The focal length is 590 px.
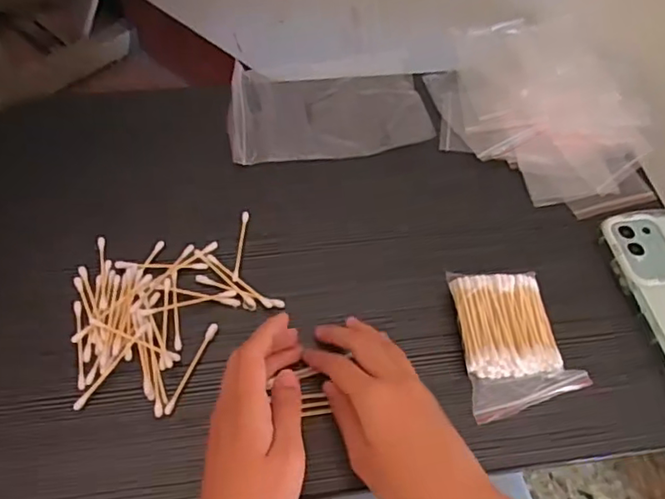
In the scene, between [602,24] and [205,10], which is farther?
[205,10]

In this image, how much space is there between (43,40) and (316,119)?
113.8 centimetres

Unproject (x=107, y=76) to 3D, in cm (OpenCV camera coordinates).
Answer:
(-49.2, -37.9, 130.0)

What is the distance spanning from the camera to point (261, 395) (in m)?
0.342

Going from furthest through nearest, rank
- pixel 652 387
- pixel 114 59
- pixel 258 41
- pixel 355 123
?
pixel 114 59 > pixel 258 41 > pixel 355 123 > pixel 652 387

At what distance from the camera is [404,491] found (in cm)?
32.1

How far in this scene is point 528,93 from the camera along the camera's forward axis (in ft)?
1.790

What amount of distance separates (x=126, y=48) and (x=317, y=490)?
3.891ft

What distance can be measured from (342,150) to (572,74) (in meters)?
0.229

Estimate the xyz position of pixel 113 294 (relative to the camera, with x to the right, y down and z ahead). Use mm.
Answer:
(-161, 33, 436)

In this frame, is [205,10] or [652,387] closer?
[652,387]

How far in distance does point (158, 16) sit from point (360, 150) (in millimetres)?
869

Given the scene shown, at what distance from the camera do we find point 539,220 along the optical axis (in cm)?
49.6

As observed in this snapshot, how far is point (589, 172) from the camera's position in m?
0.514

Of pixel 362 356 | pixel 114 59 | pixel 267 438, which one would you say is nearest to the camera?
pixel 267 438

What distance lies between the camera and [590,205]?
500 millimetres

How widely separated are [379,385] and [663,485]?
722mm

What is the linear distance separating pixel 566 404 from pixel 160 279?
30.7 centimetres

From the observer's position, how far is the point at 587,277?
46.6 centimetres

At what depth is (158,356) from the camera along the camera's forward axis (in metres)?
0.412

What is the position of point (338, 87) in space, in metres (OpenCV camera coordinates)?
(0.006, -0.157, 0.574)

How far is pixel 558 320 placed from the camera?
0.450m

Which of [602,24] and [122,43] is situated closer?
[602,24]
